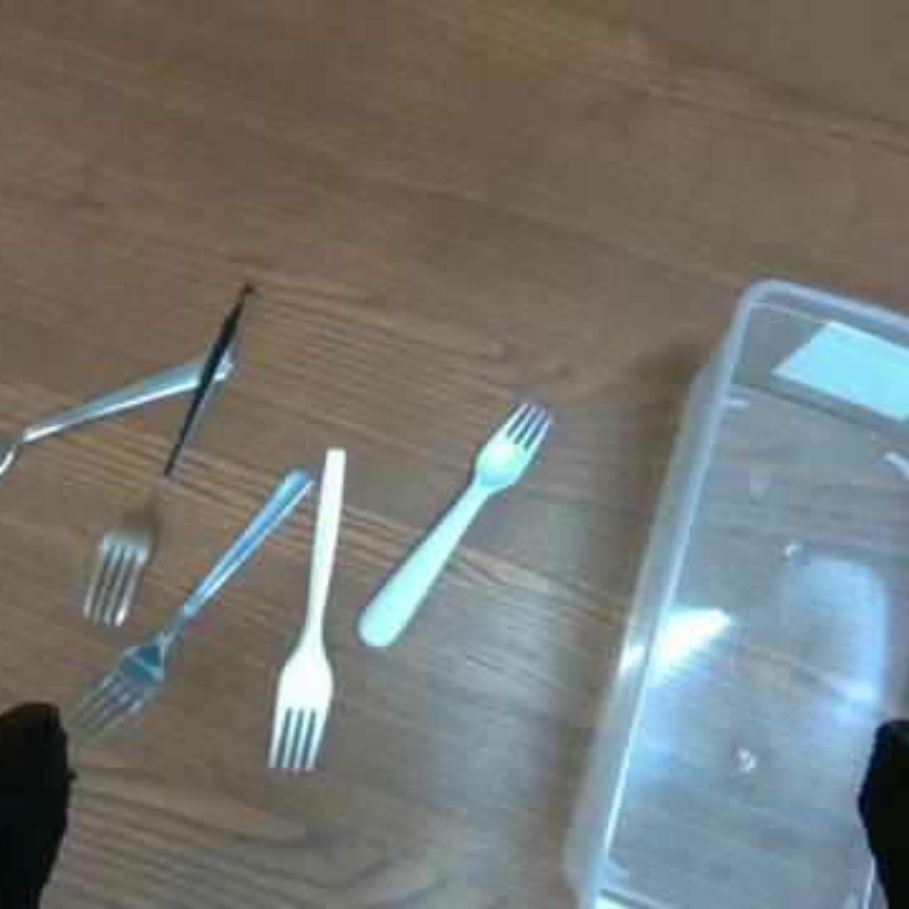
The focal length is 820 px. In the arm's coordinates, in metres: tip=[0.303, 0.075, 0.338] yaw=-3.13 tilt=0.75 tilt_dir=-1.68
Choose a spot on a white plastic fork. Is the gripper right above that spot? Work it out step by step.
White plastic fork: pixel (306, 672)
Going straight down, the gripper lands at: (390, 708)
Gap right in the picture ≈ -0.044 m
Gap up in the picture ≈ 0.018 m
Picture right, in the arm's axes = (cos(yaw), sin(yaw)) = (cos(-3.13), sin(-3.13)) = (-1.000, -0.012)
Picture up, in the arm's axes = (-sin(yaw), cos(yaw)) = (0.012, -1.000)
Move = gap right * picture right + gap up * picture up = -0.044 * (-1.000, -0.012) + 0.018 * (0.012, -1.000) = (0.044, -0.017) m
Goal = tip + move = (0.303, 0.075) + (0.044, -0.017) = (0.347, 0.058) m
Length of the move = sqrt(0.044^2 + (-0.017)^2) = 0.047 m
Lined up (within 0.02 m)? 0.047 >= 0.02, so no
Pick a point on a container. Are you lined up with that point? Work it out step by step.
Container: pixel (862, 569)
Going straight down, the gripper lands at: (390, 708)
Gap right in the picture ≈ 0.268 m
Gap up in the picture ≈ 0.078 m
Picture right, in the arm's axes = (cos(yaw), sin(yaw)) = (cos(-3.13), sin(-3.13)) = (-1.000, -0.012)
Picture up, in the arm's axes = (-sin(yaw), cos(yaw)) = (0.012, -1.000)
Move = gap right * picture right + gap up * picture up = 0.268 * (-1.000, -0.012) + 0.078 * (0.012, -1.000) = (-0.267, -0.081) m
Goal = tip + move = (0.303, 0.075) + (-0.267, -0.081) = (0.036, -0.006) m
Length of the move = sqrt((-0.267)^2 + (-0.081)^2) = 0.279 m
Lined up (within 0.02 m)? 0.279 >= 0.02, so no
